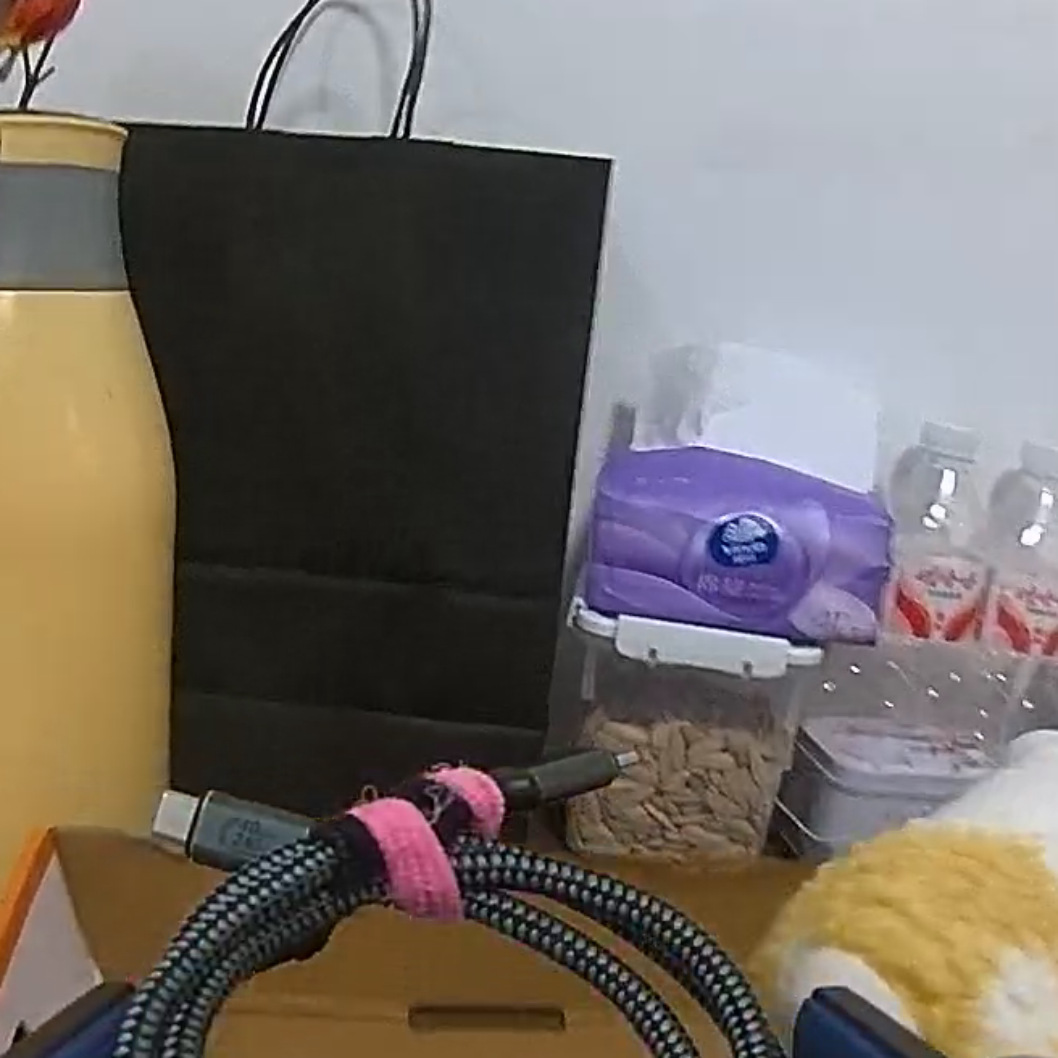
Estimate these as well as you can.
Width of the tissue pack at [707, 536] greater than 3.7 cm?
Yep.
how long is the thing, the tissue pack at [707, 536]
Use cm. Tell me briefly.
Looks like 13.4 cm.
Identify the one closer to the camera: the plush toy or the tissue pack at [707, 536]. Tell me briefly.
Going with the plush toy.
